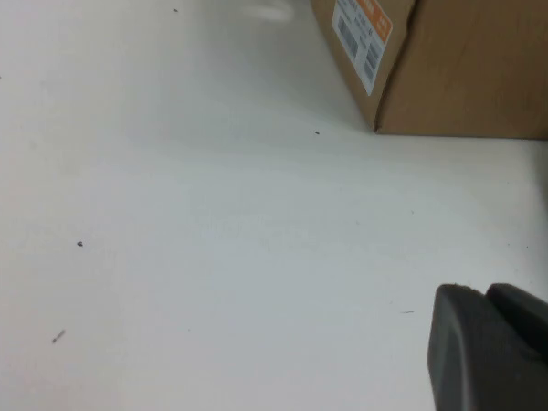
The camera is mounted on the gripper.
<question>I need to know which of point (221,239) and point (246,94) is farther from the camera.</question>
<answer>Point (246,94)</answer>
<question>How far does point (177,240) sit from point (405,291)?</question>
<answer>115 mm</answer>
<question>So how far away from us is point (177,240) in this picture?</question>
<answer>274 mm</answer>
<question>From where the camera stands, is point (321,380) or point (29,159) closer?</question>
<answer>Point (321,380)</answer>
<question>Need depth of point (269,273) from the camera.</question>
<answer>267 mm</answer>
<question>How far into the scene is point (405,291), counting from the camera?</question>
<answer>272 mm</answer>
